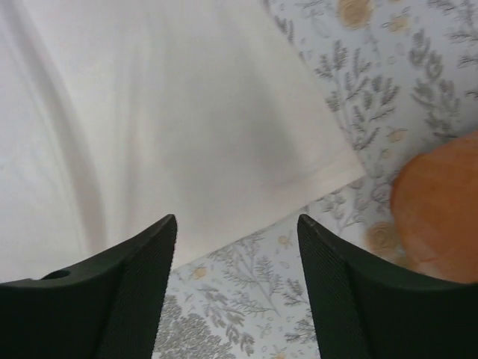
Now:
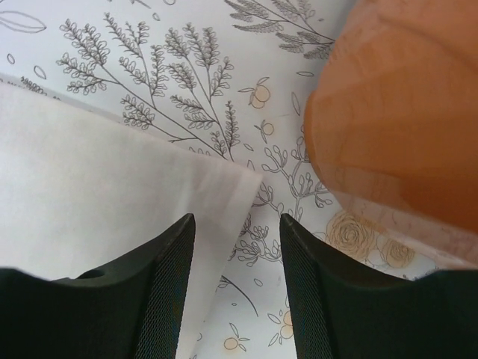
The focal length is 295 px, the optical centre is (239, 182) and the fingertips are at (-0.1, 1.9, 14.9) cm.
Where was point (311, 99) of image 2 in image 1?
[420, 156]
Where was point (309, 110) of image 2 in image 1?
[414, 161]
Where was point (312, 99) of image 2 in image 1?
[420, 157]
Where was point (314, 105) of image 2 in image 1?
[420, 160]
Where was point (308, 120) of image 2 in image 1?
[409, 165]
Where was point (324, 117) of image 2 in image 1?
[422, 169]
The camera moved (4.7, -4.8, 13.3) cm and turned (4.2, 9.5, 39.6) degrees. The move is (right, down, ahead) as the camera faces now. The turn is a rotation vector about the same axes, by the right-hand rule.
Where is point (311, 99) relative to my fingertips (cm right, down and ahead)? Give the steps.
Match in image 1: (420, 156)
Lens distortion: too large to triangulate
Depth by eye ≈ 16.3 cm
Right of the camera = (x - centre x) * depth / focal length = (311 - 239) * 16.3 / 295 = 4.0 cm
Down from the camera = (y - centre y) * depth / focal length = (99 - 182) * 16.3 / 295 = -4.6 cm
Offset = (right, down, depth) - fingertips = (4.0, -4.6, 16.3) - (-0.1, 1.9, 14.9) = (4.1, -6.5, 1.4) cm
Between the fingers? no
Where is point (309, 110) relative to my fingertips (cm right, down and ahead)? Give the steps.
Match in image 1: (414, 161)
Lens distortion: too large to triangulate
Depth by eye ≈ 16.4 cm
Right of the camera = (x - centre x) * depth / focal length = (309 - 239) * 16.4 / 295 = 3.9 cm
Down from the camera = (y - centre y) * depth / focal length = (110 - 182) * 16.4 / 295 = -4.0 cm
Offset = (right, down, depth) - fingertips = (3.9, -4.0, 16.4) - (-0.1, 1.9, 14.9) = (4.0, -5.9, 1.5) cm
Between the fingers? no
